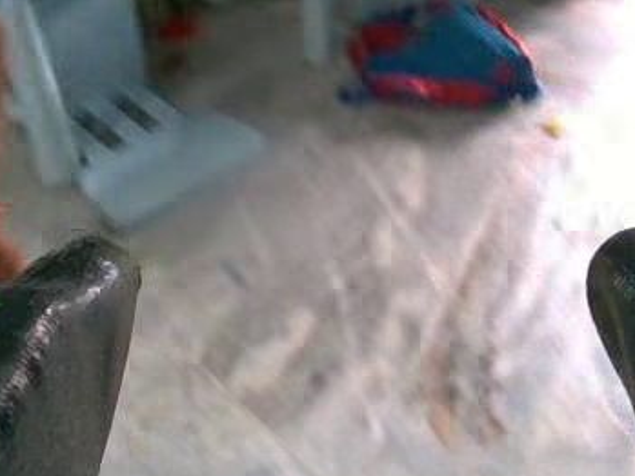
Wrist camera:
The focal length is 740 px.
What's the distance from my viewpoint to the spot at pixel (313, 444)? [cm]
approximately 99.5 cm
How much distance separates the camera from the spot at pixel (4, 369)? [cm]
approximately 6.5 cm
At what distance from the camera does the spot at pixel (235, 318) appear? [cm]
approximately 114.6 cm
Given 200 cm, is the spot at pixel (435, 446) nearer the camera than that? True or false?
true
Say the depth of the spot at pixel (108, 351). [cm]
approximately 9.0 cm
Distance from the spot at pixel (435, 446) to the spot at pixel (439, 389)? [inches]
approximately 3.5 in
